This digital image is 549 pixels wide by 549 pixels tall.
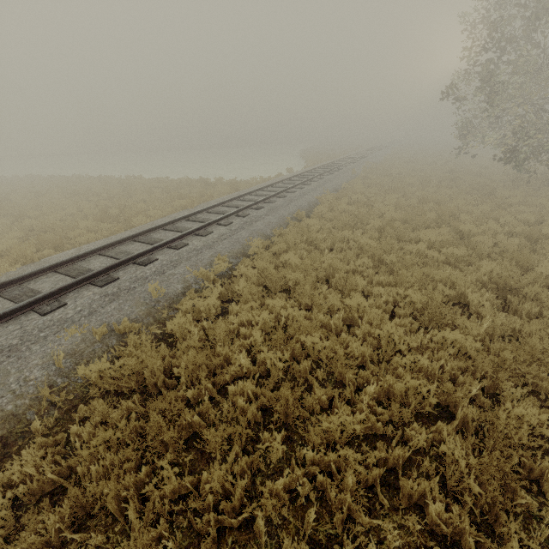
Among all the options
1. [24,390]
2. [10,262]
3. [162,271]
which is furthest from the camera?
[10,262]

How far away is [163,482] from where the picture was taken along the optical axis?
10.4ft

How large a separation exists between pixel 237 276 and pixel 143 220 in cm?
680

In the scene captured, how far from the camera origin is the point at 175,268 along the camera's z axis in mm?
7582

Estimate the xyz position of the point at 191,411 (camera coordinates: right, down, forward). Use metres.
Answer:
(-1.16, 1.92, 3.86)

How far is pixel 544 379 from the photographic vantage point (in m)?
4.37

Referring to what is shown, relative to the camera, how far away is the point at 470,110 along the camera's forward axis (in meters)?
18.0

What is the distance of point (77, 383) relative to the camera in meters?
4.41

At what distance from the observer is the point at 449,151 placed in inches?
1355

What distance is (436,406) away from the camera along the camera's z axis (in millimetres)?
4188

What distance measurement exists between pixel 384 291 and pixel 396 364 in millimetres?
2417

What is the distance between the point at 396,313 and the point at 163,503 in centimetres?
506

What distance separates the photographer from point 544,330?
5.35 meters

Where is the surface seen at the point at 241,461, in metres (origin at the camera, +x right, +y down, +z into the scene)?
(-0.40, 2.24, 3.29)

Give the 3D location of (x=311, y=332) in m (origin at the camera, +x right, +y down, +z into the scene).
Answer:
(0.71, 1.11, 5.26)

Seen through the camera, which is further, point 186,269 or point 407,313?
point 186,269

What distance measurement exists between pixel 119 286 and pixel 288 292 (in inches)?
162

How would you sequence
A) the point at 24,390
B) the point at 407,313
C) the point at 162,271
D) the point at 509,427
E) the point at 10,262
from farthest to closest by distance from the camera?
the point at 10,262 → the point at 162,271 → the point at 407,313 → the point at 24,390 → the point at 509,427

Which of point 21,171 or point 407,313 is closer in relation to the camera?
point 407,313

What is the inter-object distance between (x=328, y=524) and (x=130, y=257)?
7070 mm

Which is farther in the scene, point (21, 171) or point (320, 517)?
point (21, 171)
